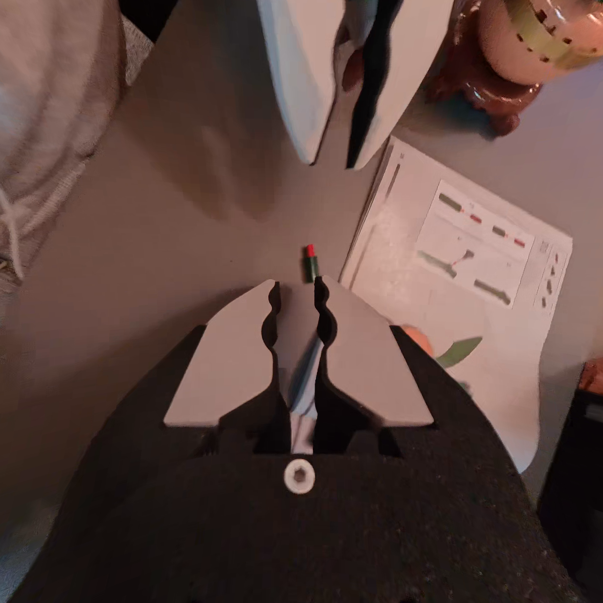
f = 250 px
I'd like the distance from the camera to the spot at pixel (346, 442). 16.1 cm
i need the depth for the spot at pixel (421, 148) 18.2 cm
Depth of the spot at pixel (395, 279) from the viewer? 17.6 cm
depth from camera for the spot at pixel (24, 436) 13.2 cm
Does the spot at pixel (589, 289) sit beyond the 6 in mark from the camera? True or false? true
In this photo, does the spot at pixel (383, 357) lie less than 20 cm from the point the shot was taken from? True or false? true
